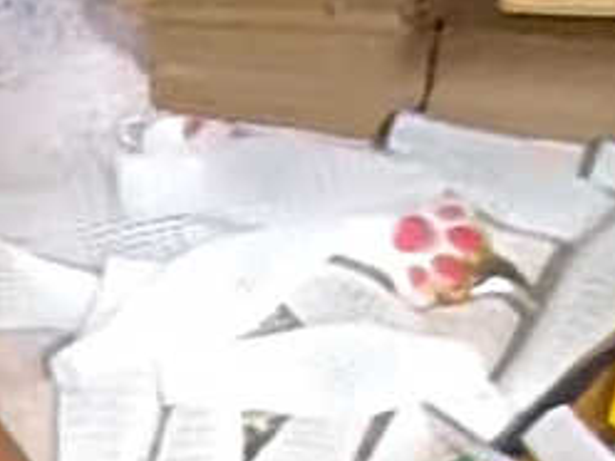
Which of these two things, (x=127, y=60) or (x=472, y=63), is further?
(x=127, y=60)

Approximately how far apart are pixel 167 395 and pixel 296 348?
3.8 centimetres

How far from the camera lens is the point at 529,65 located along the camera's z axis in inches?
18.63

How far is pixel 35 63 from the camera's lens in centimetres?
53.5

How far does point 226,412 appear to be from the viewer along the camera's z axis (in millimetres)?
455

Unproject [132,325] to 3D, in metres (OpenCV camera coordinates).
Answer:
(-0.048, 0.026, 0.448)

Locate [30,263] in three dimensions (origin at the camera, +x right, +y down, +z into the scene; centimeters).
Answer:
(-8.2, 1.0, 48.6)

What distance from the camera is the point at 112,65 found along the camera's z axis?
0.532 meters

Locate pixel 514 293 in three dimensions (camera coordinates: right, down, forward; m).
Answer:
(0.064, 0.020, 0.490)

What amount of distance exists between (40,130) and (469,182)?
13.9 centimetres

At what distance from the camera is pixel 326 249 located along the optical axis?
473mm

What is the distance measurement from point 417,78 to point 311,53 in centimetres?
3.4

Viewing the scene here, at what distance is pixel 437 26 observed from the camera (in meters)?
0.452

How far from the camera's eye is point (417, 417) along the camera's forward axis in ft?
1.484

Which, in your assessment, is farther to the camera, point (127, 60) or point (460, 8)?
point (127, 60)

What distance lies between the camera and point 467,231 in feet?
1.590

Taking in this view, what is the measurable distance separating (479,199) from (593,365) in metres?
0.063

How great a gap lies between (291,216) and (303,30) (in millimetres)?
54

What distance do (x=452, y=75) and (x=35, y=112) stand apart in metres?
0.137

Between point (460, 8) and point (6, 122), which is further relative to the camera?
point (6, 122)

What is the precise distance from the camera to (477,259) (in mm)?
486
